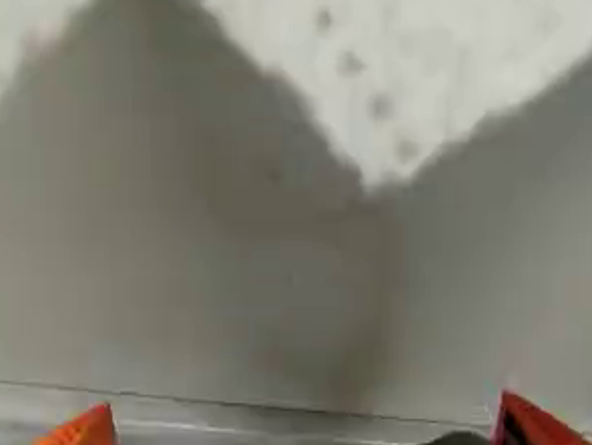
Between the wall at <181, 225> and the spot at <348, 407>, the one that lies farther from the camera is the spot at <348, 407>.
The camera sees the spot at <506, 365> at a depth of 33cm.
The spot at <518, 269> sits 29cm from the camera.
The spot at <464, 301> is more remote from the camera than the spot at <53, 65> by 7cm.
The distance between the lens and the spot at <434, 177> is 26cm.
